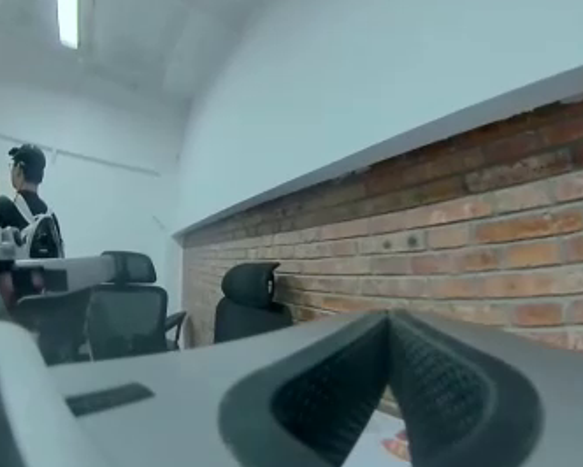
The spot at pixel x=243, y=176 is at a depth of 1.29 m.
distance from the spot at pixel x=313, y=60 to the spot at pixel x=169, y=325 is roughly 2.52 m
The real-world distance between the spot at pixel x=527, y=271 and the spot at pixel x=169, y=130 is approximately 3.89 m.
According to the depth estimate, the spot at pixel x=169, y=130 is 3.38 m from the camera.
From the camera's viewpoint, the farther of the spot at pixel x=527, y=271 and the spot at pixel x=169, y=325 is the spot at pixel x=169, y=325.
